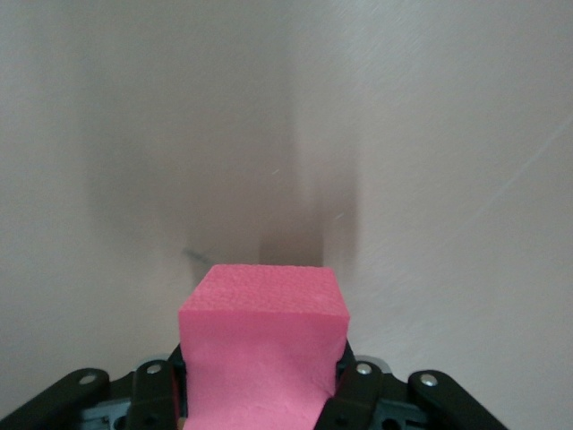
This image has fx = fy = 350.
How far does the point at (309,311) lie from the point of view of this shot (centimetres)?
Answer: Somewhere near 11.9 cm.
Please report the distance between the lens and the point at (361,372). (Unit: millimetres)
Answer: 113 mm or so.
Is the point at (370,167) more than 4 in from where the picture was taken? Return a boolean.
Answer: True
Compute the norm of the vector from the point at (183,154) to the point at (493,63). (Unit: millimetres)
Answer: I'd say 164 mm.
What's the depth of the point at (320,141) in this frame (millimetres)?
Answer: Roughly 180 mm from the viewpoint.
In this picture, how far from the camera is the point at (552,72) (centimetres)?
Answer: Roughly 17.0 cm.
